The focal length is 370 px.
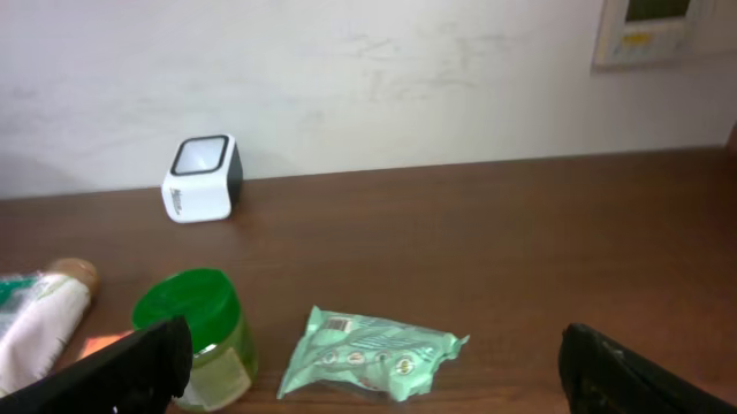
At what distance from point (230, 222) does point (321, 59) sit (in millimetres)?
272

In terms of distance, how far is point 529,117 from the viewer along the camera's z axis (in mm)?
589

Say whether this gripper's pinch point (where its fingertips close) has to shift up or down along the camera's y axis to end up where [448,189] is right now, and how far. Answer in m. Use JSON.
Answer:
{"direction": "up", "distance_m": 0.059}

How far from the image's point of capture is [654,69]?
21.60 inches

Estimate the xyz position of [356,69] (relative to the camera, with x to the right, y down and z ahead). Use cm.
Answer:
(-1.3, -20.3, 55.7)

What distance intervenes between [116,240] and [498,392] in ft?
1.633

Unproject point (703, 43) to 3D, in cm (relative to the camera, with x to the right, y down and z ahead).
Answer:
(47.7, -23.0, 52.4)

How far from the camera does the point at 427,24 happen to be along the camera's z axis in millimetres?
525

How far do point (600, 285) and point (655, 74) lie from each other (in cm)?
40.1

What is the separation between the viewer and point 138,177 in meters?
0.647

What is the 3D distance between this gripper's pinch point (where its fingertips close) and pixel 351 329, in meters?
0.202

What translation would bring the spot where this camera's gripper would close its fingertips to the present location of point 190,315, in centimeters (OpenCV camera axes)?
(-11.2, 3.6, 14.3)

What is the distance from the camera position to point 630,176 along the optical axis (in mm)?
532

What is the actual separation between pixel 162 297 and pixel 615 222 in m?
0.472

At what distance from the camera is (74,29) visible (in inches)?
21.10

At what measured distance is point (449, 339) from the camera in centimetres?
26.6

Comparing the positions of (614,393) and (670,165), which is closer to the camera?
(614,393)

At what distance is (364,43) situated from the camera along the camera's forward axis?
1.767ft

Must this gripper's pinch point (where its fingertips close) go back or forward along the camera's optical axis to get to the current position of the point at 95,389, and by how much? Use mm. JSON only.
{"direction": "back", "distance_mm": 29}

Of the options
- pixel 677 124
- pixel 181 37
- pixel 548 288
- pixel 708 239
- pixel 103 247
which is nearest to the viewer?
pixel 548 288

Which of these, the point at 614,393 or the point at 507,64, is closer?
the point at 614,393

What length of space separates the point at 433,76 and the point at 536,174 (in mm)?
215

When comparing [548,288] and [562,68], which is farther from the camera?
[562,68]

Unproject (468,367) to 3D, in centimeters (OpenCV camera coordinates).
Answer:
(7.8, 12.3, 28.3)

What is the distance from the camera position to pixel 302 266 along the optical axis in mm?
414

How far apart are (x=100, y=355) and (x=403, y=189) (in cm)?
50.5

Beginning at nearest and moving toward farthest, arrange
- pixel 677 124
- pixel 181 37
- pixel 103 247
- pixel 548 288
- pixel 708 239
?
pixel 548 288 < pixel 708 239 < pixel 103 247 < pixel 181 37 < pixel 677 124
